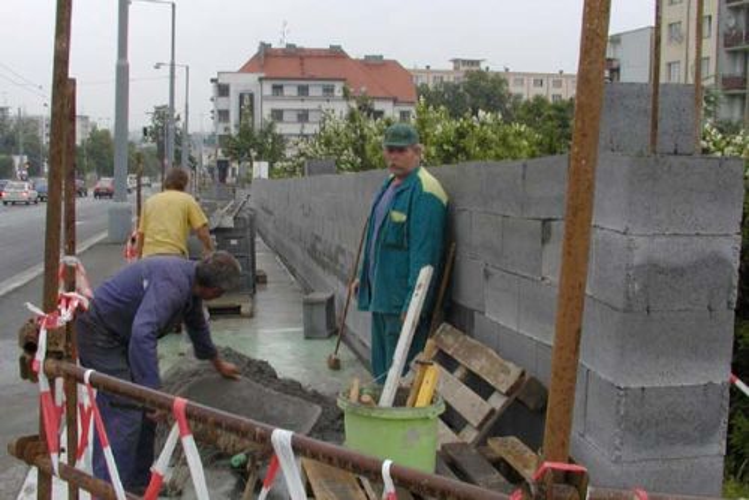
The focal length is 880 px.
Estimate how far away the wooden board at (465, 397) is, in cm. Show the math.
Opposite edges: (439, 369), (491, 411)
Actual span ≈ 35.0 cm
Span in pixels = sqrt((491 - 439)^2 + (411 - 369)^2) = 67 px
Depth = focal length * actual span / span in pixels = 880 * 35.0 / 67 = 459.7 cm
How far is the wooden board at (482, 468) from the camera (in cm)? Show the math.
Opposite edges: (454, 442), (507, 494)
Actual span ≈ 33.3 cm
Span in pixels = sqrt((507 - 454)^2 + (494 - 442)^2) = 74 px
Depth = focal length * actual span / span in pixels = 880 * 33.3 / 74 = 396.0 cm
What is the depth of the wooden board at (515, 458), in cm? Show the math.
Opposite edges: (487, 438), (533, 474)
Actual span ≈ 26.6 cm
Span in pixels = sqrt((533 - 487)^2 + (474 - 438)^2) = 58 px
Depth = focal length * actual span / span in pixels = 880 * 26.6 / 58 = 403.6 cm
